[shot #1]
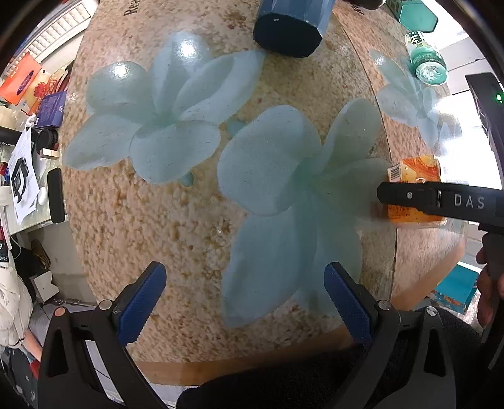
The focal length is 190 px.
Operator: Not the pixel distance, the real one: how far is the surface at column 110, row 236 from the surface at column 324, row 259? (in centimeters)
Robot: 18.8 centimetres
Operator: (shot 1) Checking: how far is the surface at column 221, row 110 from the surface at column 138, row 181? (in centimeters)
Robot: 8.5 centimetres
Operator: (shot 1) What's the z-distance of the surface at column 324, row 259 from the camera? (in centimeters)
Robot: 15.9 centimetres
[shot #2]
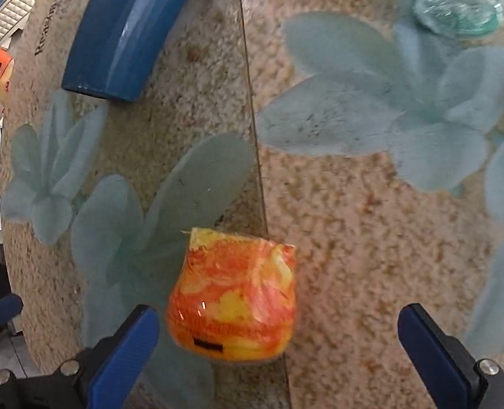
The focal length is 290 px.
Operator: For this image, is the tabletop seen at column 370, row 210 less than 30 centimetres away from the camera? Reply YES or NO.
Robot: YES
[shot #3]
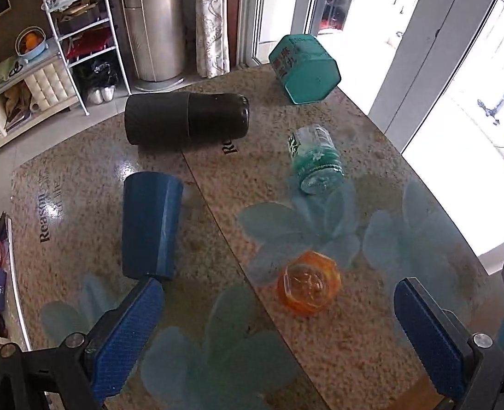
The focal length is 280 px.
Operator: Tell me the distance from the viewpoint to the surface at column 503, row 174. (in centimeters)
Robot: 148.3 centimetres
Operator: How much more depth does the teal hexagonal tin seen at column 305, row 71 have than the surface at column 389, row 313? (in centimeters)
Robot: 10.2 centimetres
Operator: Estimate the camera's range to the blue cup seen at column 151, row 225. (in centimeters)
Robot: 30.1 centimetres
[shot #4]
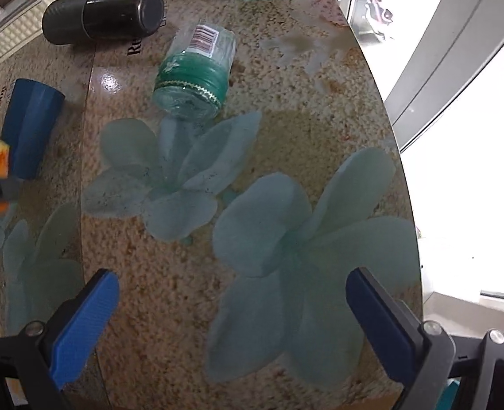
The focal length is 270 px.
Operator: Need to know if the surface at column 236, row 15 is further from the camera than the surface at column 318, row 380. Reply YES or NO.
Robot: YES
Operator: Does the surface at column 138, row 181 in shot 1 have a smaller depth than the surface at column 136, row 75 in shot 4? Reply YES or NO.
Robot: YES
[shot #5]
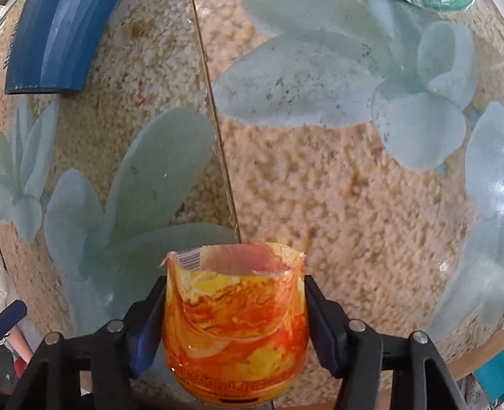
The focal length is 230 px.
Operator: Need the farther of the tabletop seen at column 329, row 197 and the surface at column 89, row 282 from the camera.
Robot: The surface at column 89, row 282
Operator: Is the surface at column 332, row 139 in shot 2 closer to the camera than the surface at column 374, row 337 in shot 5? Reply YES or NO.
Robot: NO
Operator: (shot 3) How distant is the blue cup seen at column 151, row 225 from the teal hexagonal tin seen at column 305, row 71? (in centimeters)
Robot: 33.0 centimetres
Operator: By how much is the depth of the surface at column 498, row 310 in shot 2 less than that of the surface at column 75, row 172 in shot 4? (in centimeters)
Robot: 12.6 centimetres
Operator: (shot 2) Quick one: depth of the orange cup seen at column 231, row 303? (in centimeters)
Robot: 11.6 centimetres
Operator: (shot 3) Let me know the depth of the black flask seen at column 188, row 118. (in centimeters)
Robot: 37.1 centimetres
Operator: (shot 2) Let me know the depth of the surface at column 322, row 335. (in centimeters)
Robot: 16.6 centimetres
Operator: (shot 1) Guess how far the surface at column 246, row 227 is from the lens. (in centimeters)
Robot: 14.7 centimetres
